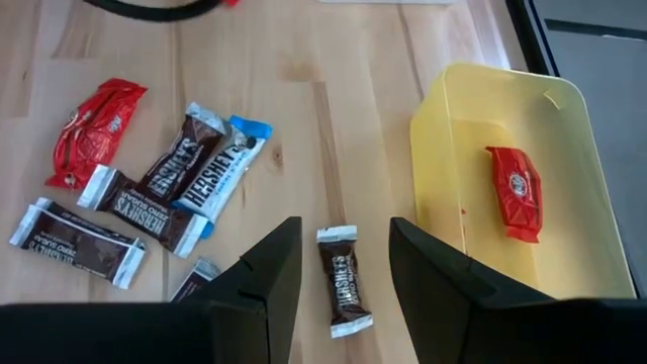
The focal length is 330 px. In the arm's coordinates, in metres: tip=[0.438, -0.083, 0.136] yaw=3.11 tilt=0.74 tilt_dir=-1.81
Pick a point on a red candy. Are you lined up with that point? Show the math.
Red candy: at (518, 182)
Where the gripper would land if it went straight down: (300, 272)
Offset right in the picture ≈ 0.180 m
Offset up in the picture ≈ 0.075 m
Picture right, in the arm's axes = (cos(yaw), sin(yaw)) = (cos(3.11), sin(3.11)) = (-1.000, 0.032)
Picture up, in the arm's axes = (-sin(yaw), cos(yaw)) = (-0.032, -1.000)
Move = offset right * picture right + offset up * picture up = 0.180 * (-1.000, 0.032) + 0.075 * (-0.032, -1.000) = (-0.182, -0.069) m
New position = tip + move = (0.438, -0.083) + (-0.182, -0.069) = (0.256, -0.152) m
Length of the move = sqrt((-0.182)^2 + (-0.069)^2) = 0.195 m
Lined up (within 0.02 m)? 0.195 >= 0.02, so no
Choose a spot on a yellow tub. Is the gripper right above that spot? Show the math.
Yellow tub: at (488, 106)
Where the gripper would land if it went straight down: (300, 272)
Offset right in the picture ≈ 0.161 m
Offset up in the picture ≈ 0.143 m
Picture right, in the arm's axes = (cos(yaw), sin(yaw)) = (cos(3.11), sin(3.11)) = (-1.000, 0.032)
Picture up, in the arm's axes = (-sin(yaw), cos(yaw)) = (-0.032, -1.000)
Move = offset right * picture right + offset up * picture up = 0.161 * (-1.000, 0.032) + 0.143 * (-0.032, -1.000) = (-0.166, -0.138) m
New position = tip + move = (0.438, -0.083) + (-0.166, -0.138) = (0.272, -0.221) m
Length of the move = sqrt((-0.166)^2 + (-0.138)^2) = 0.216 m
Lined up (within 0.02 m)? 0.216 >= 0.02, so no
